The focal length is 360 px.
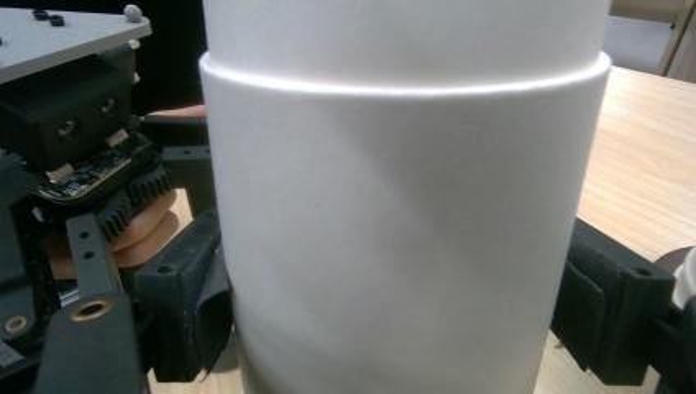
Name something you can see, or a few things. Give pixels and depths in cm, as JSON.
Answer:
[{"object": "cup", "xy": [401, 204], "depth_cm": 4.6}]

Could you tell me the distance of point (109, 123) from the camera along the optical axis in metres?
0.144

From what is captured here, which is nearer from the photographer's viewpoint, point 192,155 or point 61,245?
point 61,245

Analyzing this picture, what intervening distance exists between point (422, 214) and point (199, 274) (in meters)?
0.047

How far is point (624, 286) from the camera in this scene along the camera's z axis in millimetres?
64

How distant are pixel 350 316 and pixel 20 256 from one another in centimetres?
12.9

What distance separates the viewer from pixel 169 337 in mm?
66

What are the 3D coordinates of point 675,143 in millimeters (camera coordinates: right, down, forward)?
(273, -44, 295)

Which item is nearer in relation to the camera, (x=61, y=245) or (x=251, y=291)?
(x=251, y=291)

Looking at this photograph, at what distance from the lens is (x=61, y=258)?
0.146 metres

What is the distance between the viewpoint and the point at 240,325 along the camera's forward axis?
0.069 meters

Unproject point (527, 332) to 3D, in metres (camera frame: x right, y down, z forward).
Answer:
(0.031, 0.023, 0.061)

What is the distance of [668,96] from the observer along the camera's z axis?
13.78 inches

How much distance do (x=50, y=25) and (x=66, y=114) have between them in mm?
33

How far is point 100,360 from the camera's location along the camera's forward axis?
0.051 metres

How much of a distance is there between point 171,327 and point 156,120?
143mm

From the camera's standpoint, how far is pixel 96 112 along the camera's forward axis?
0.444 feet

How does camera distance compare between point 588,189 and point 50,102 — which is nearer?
point 50,102
